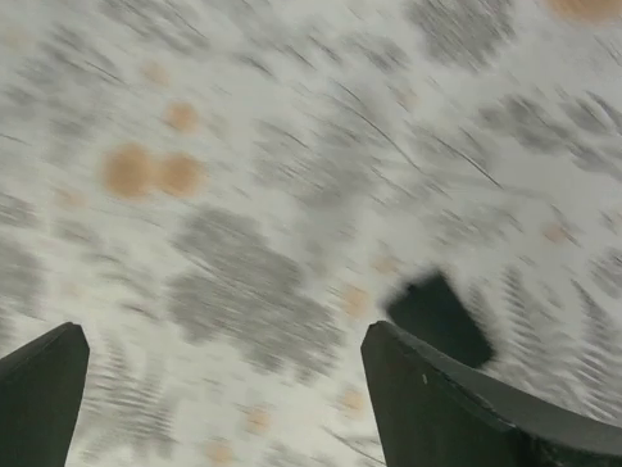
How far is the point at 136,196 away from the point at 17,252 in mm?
112

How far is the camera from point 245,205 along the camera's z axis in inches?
13.77

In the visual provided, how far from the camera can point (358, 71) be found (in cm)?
33.9

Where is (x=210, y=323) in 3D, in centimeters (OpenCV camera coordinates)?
(-6.5, 5.8, 34.9)

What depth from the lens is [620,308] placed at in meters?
0.296

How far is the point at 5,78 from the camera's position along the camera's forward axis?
0.409m

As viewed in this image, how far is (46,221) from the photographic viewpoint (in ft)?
1.275

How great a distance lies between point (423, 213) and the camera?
1.061 feet

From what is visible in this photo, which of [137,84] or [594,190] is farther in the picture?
[137,84]

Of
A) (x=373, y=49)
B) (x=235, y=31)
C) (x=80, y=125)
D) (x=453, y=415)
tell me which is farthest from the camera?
(x=80, y=125)

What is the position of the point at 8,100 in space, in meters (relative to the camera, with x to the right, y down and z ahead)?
(-0.235, -0.104, 0.407)

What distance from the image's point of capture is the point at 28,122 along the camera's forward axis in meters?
0.400

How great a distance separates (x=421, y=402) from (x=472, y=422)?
22 millimetres

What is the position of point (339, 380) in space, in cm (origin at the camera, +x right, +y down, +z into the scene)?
(1.6, 8.6, 32.6)

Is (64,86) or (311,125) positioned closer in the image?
(311,125)

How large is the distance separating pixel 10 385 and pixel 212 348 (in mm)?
260

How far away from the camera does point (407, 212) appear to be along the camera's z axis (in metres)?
0.325

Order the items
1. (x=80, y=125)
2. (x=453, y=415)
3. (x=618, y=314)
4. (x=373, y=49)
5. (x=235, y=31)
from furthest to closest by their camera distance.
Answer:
(x=80, y=125), (x=235, y=31), (x=373, y=49), (x=618, y=314), (x=453, y=415)

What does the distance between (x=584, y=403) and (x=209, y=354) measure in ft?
0.681

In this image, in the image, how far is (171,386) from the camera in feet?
1.157

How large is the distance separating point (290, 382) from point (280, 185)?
0.121 meters

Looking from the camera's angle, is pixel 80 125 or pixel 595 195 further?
pixel 80 125

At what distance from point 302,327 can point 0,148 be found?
27.5 centimetres
